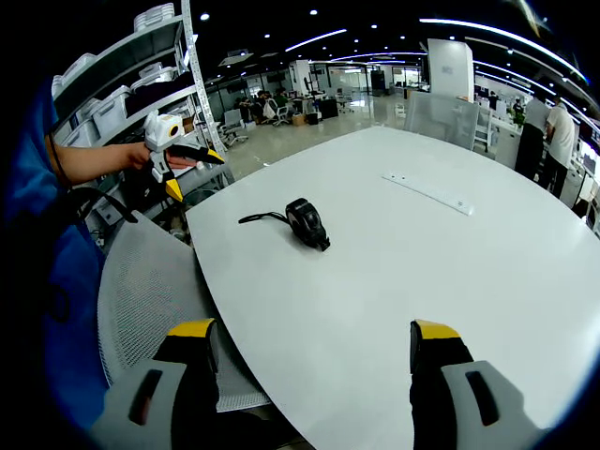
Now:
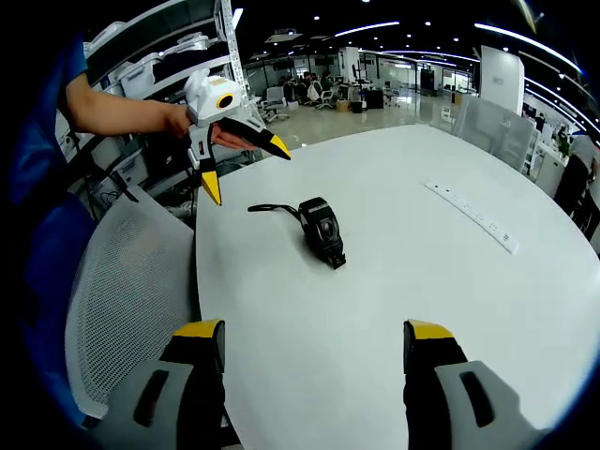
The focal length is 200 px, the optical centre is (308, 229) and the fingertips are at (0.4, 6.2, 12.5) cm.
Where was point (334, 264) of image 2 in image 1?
[322, 247]
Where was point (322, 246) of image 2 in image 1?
[309, 234]
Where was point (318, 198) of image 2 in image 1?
[300, 198]
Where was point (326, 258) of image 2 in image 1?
[315, 243]
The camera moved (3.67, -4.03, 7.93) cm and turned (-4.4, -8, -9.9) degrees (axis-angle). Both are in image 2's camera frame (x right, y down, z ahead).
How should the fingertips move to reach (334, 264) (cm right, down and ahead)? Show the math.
Same point in image 1: (322, 247)
Lens distortion: small
Corrected for the turn = (322, 247) rotated by (4.4, 8, 9.9) degrees = (348, 236)
Parallax in y = 236 - 264 = -28 px
Pixels from centre = 236 - 229 = 7 px
Depth = (focal length × move down - pixels from centre × move ahead) / parallax = (200 × (-4.03) - 7 × 7.93) / (-28) = (-806 - 55.51) / (-28) = -861.51 / (-28) = 30.8 cm
Right of the camera = (x - centre x) × depth / focal length = (334 - 308) × 30.8 / 200 = 4.0 cm
Down from the camera = (y - centre y) × depth / focal length = (264 - 229) × 30.8 / 200 = 5.4 cm
From the fingertips = (right, down, depth) - fingertips = (4.0, 5.4, 30.8) - (0.4, 6.2, 12.5) = (3.6, -0.8, 18.3) cm
Would closing now pinch that exact spot? no
